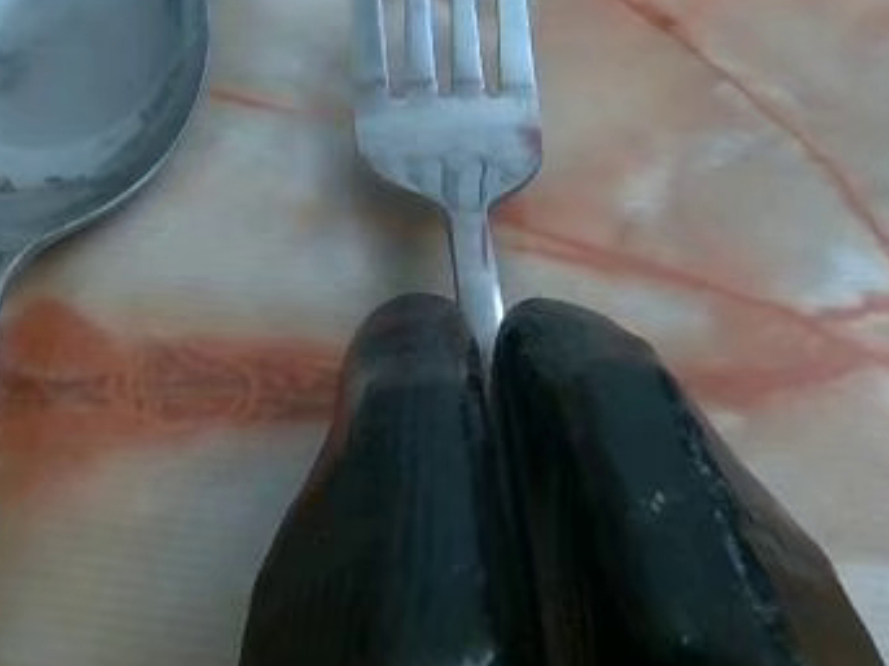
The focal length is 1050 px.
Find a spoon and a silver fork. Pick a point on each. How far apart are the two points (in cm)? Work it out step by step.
Spoon: at (55, 27), depth ≈ 12.7 cm
Silver fork: at (460, 143), depth ≈ 13.4 cm
Offset in the image plane ≈ 5.1 cm
Depth offset = 13.4 − 12.7 = 0.7 cm
Distance = √(offset in the image plane² + depth offset²) = √(5.1² + 0.7²) = 5.1 cm
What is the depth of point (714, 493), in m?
0.068
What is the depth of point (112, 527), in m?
0.102
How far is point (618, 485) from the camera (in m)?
0.068
